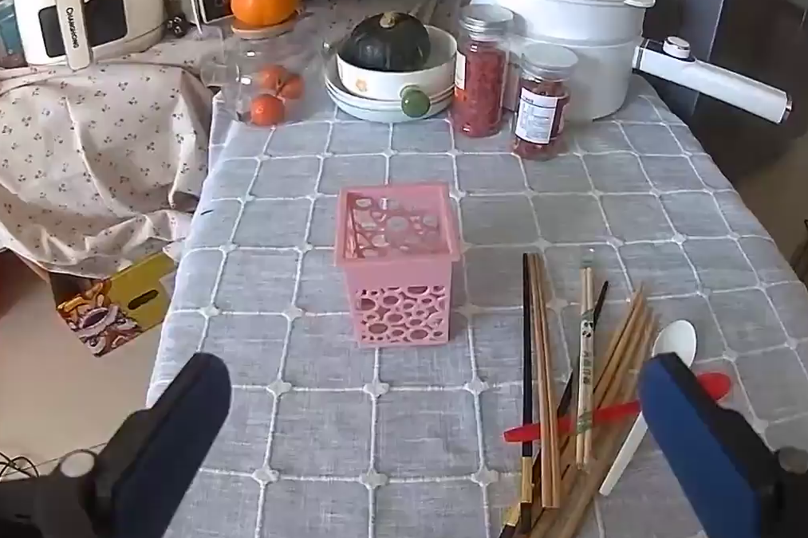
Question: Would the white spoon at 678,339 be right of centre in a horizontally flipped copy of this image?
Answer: No.

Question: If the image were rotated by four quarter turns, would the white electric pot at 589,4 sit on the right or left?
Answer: Right.

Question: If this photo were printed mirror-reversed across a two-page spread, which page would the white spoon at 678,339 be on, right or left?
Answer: Left.

